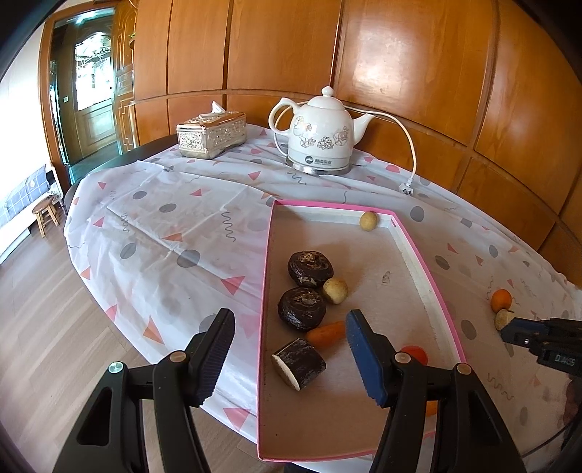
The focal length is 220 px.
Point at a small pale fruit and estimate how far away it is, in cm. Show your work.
Location: (334, 289)
Edge pixels: (329, 301), (341, 279)
Span in the image = sqrt((341 - 329)**2 + (301 - 279)**2) = 25 px
Real span ~ 2.4 cm
Depth = focal length * real span / span in the image = 220 * 2.4 / 25 = 21.1 cm
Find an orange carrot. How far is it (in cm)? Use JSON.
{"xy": [324, 336], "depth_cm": 17.2}
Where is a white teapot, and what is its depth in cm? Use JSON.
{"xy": [322, 133], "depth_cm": 39.7}
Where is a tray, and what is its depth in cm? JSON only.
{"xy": [326, 421], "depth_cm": 13.6}
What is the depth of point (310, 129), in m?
0.401
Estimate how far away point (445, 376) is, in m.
0.060
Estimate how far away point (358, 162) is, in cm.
51.6
